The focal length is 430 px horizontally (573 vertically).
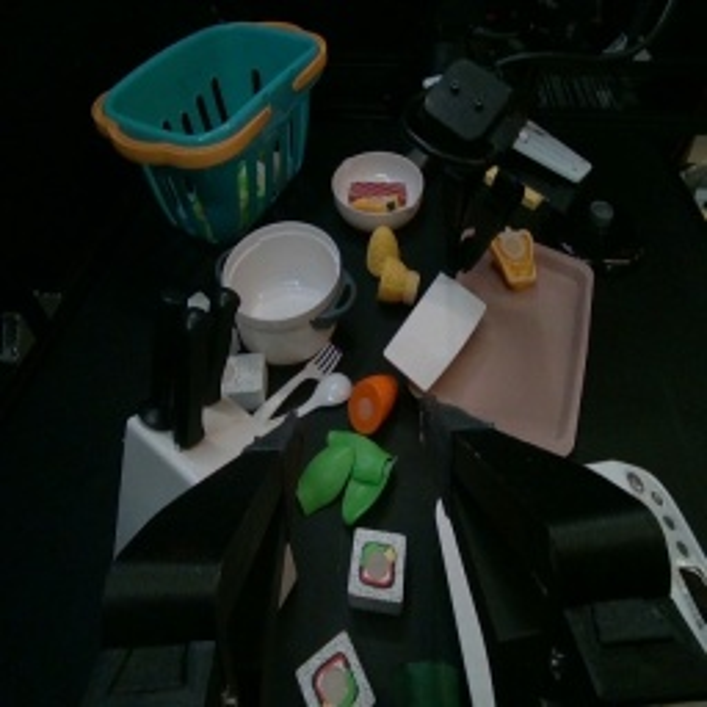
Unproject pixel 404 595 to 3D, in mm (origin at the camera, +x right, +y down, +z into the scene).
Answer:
(38, 136, 328)

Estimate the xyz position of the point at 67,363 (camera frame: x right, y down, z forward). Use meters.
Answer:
(-0.324, 0.005, 0.484)

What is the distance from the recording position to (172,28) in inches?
26.19

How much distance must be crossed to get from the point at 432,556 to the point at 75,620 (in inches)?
11.30

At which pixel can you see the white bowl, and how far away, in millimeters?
[288, 272], 508 millimeters

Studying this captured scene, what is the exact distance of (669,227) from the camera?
55.5 cm

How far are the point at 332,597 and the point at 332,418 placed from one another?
13.0 centimetres

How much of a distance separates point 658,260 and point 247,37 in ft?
1.930

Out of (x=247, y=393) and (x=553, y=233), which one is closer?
(x=247, y=393)

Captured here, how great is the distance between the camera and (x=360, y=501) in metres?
0.368

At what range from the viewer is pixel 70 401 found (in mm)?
456

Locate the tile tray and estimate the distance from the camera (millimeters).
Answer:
[531,360], 447 millimeters

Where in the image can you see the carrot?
(368, 404)

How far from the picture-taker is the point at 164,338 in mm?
229

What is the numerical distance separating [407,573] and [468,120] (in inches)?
9.93

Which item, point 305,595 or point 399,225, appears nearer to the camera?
point 305,595

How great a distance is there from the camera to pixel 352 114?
2.364 ft

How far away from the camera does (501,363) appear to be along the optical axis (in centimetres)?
44.8

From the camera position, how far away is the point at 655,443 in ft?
1.287

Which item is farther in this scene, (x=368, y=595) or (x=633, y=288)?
(x=633, y=288)
